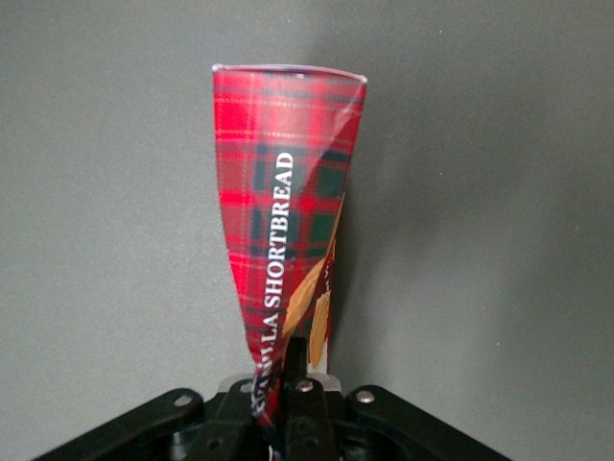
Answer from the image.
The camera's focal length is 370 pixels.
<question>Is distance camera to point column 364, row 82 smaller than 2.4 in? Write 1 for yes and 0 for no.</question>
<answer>0</answer>
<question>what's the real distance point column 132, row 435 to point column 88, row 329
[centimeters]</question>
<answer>15.2</answer>
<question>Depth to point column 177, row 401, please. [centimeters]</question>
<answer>10.6</answer>
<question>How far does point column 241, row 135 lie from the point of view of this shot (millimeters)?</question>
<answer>89</answer>
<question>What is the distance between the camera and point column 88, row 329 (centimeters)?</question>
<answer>21.9</answer>
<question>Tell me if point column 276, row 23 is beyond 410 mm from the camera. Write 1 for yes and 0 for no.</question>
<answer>0</answer>
